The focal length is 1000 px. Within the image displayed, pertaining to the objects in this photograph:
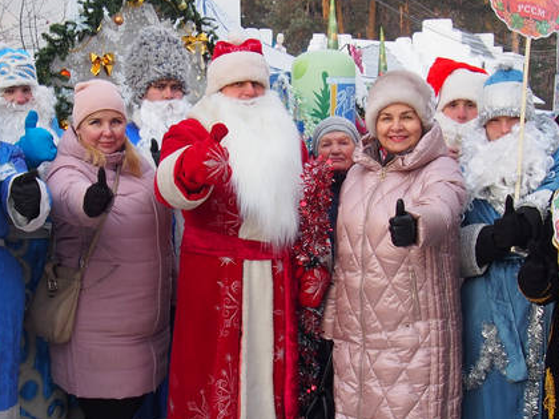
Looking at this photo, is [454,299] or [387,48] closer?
[454,299]

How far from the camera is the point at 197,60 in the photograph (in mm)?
5298

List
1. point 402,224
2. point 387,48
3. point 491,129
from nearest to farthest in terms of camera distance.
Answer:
point 402,224 < point 491,129 < point 387,48

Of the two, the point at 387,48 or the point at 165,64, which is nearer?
the point at 165,64

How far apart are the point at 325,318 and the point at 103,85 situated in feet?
4.23

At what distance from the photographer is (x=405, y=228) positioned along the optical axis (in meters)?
3.41

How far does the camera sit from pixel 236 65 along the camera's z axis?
3.97m

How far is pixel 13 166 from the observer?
156 inches

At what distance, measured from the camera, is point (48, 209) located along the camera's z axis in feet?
12.6

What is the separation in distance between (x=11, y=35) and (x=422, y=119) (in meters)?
19.7

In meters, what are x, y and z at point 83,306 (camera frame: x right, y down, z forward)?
(-0.79, 0.39, 3.97)

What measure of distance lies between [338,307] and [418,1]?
115 ft

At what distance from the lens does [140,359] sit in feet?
13.0

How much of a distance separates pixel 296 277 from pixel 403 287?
51cm

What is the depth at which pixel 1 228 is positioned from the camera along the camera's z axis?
12.7ft

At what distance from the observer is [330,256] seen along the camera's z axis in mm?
3932

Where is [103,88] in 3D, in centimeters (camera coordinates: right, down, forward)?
(-71, -48, 401)

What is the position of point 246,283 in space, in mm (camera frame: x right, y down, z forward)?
(-128, 292, 3877)

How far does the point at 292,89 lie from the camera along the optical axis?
296 inches

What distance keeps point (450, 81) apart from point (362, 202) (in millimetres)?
988

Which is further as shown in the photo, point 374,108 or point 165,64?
point 165,64

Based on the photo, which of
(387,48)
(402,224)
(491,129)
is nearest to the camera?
(402,224)

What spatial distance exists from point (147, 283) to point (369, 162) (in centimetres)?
103
